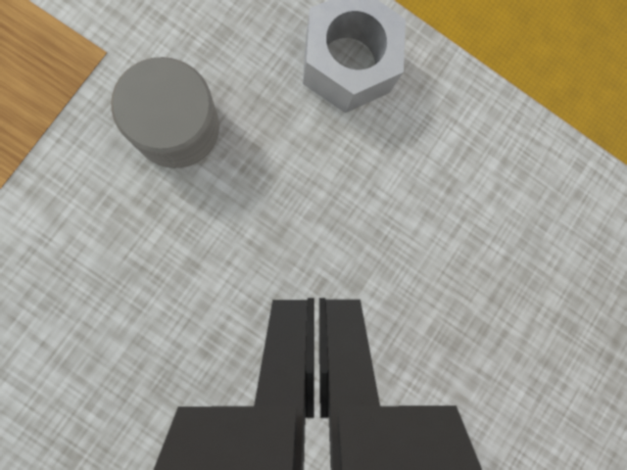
1. I need to know which of the cylinder located at (x=166, y=112) and pixel (x=549, y=317) is farther from the camera.
Pixel (x=549, y=317)
2. what is distance between the cylinder located at (x=166, y=112) and the nut located at (x=364, y=29)
(in centimetres) Round it.
7 centimetres
3. Camera-to-pixel (x=202, y=53) range, in centimetres? Round it.
16 centimetres
4. distance camera the nut located at (x=364, y=29)
(in centimetres) Round it.
16 centimetres
